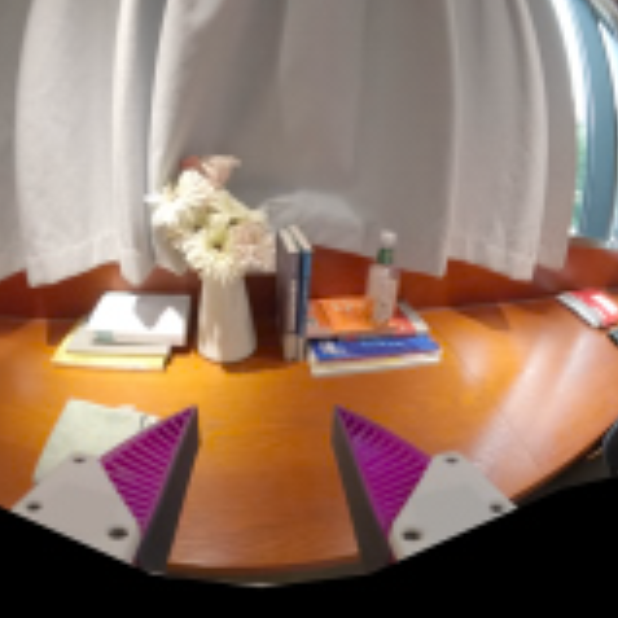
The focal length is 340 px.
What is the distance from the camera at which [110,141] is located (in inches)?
22.89

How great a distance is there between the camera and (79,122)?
19.67 inches

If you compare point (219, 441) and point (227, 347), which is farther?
point (227, 347)

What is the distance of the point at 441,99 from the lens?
1.808 feet

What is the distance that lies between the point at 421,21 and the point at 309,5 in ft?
0.79

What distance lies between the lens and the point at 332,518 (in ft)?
1.31

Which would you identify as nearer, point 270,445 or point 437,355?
point 270,445

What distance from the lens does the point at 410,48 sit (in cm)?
52.7

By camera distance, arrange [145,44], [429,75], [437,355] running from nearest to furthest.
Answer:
1. [145,44]
2. [429,75]
3. [437,355]

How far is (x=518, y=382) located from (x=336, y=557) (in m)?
0.55

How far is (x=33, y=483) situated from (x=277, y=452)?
407 mm

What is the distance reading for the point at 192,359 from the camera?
686 mm

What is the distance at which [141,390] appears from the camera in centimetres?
58.5

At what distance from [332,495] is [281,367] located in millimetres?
309

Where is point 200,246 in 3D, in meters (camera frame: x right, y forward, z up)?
(-0.175, 0.526, 0.100)

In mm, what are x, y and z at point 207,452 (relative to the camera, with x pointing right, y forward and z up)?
(-150, 483, -229)

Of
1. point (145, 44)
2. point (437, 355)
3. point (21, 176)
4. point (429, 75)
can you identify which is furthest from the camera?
point (437, 355)

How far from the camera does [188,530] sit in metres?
0.36

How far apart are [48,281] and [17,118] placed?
360mm

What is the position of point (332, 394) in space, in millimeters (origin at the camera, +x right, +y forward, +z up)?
(46, 626, -160)

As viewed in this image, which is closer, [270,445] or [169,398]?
[270,445]

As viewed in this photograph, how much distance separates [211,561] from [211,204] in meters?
0.55

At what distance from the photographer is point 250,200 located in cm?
69.8
